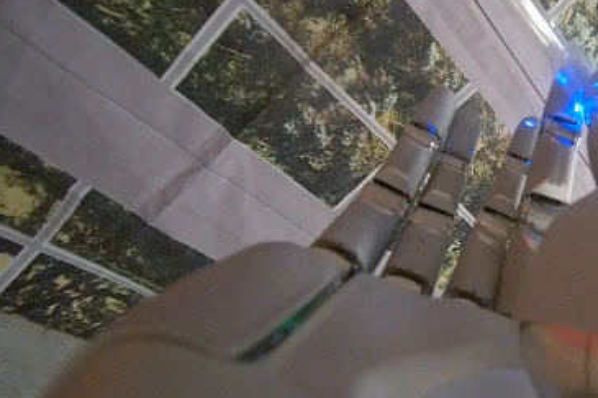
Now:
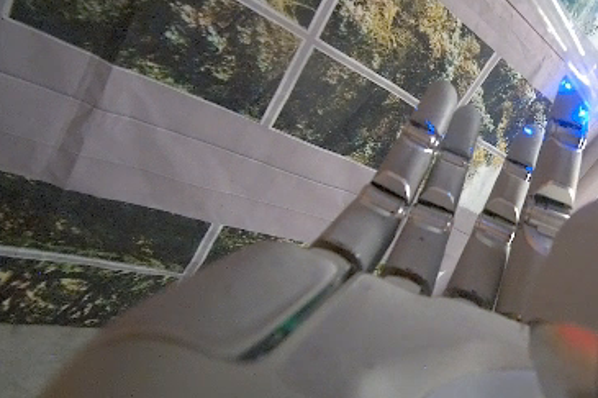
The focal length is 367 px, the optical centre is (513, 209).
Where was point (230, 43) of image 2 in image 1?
[333, 142]
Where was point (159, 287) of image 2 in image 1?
hidden
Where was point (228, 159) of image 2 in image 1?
[292, 233]
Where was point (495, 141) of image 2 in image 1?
hidden
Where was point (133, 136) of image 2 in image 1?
[223, 196]
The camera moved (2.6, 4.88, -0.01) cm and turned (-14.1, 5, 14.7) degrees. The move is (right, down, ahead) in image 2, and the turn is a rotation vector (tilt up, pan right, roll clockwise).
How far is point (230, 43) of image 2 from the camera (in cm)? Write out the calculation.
Match in image 1: (333, 142)
Lens distortion: small, but non-square pixels can throw off triangulation
Depth by eye: about 37.5 cm
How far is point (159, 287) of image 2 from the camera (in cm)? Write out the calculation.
Match in image 1: hidden, so can't triangulate
Depth by eye: about 51.9 cm
